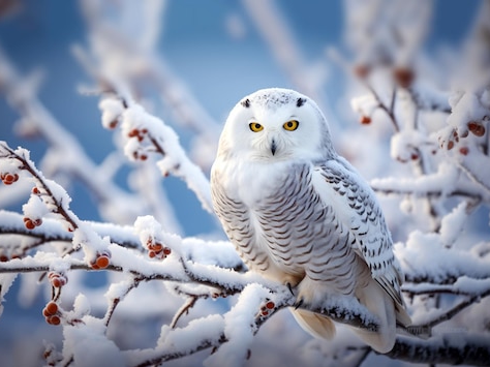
Tip to tip, the snowy owl at x=304, y=212 measures about 0.5 metres.
Judging by eye, the snowy owl at x=304, y=212 is 1.5 metres from the camera.
